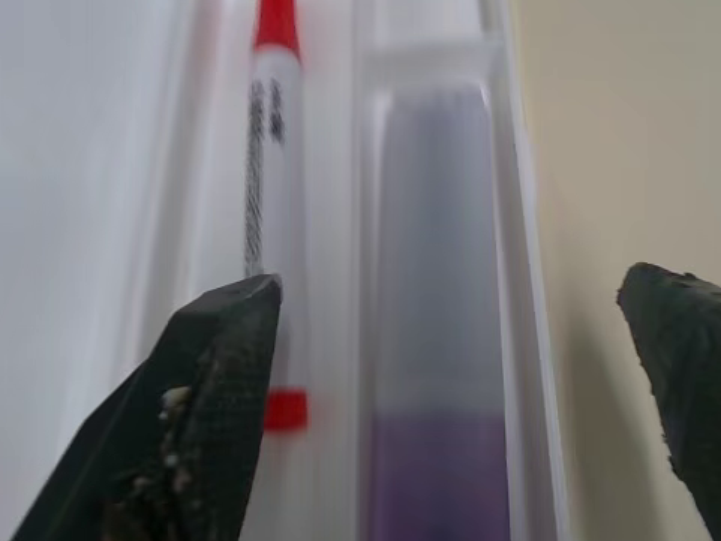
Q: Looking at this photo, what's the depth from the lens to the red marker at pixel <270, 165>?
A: 150 mm.
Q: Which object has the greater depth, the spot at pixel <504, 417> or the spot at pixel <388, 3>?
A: The spot at pixel <388, 3>.
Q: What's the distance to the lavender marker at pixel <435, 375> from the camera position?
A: 126 mm.
